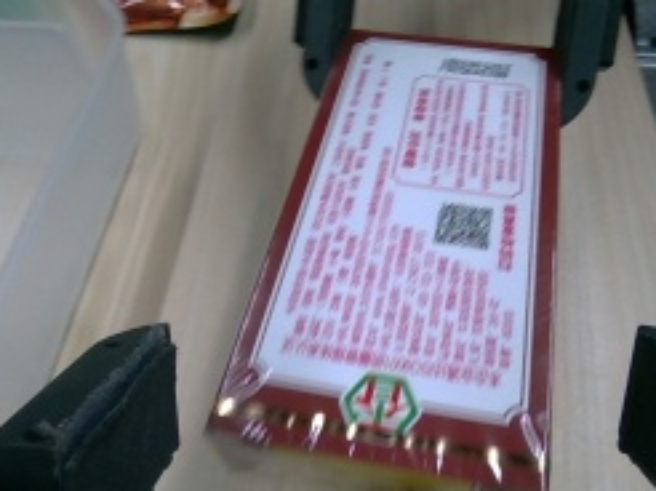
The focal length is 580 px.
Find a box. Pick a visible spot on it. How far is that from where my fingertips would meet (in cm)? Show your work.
Where the fingertips would meet: pixel (398, 358), depth ≈ 11.4 cm
Box: pixel (412, 254), depth ≈ 12.5 cm
Forward = object depth - fingertip depth = 12.5 - 11.4 = 1.1 cm
Right of the fingertips ≈ 0.4 cm
Down from the fingertips ≈ -2.2 cm
Distance = √(forward² + right² + down²) = √(1.1² + 0.4² + (-2.2)²) = 2.5 cm
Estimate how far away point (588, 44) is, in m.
0.15
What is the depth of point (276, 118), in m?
0.26
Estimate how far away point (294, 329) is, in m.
0.12
